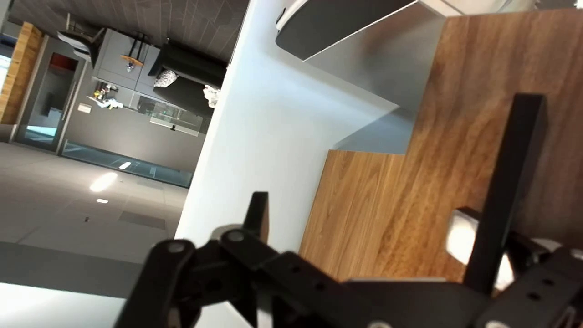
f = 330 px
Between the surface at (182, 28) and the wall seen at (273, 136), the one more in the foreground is the wall seen at (273, 136).
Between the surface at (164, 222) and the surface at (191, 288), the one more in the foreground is the surface at (191, 288).
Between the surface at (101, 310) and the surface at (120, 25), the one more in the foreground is the surface at (101, 310).
